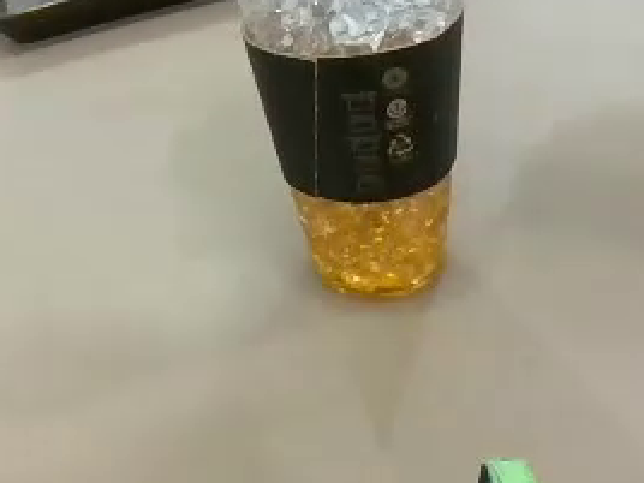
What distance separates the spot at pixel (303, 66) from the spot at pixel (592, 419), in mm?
About 151 millimetres
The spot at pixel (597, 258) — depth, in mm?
About 343 millimetres
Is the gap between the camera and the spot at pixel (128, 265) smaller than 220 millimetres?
No
